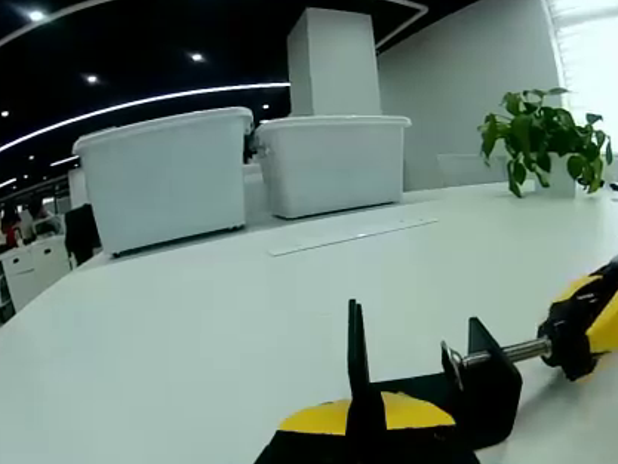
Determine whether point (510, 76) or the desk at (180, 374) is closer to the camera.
the desk at (180, 374)
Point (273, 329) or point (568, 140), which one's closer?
point (273, 329)
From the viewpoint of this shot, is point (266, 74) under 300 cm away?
no
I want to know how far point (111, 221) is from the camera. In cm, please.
62.3 cm
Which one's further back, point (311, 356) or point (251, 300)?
point (251, 300)
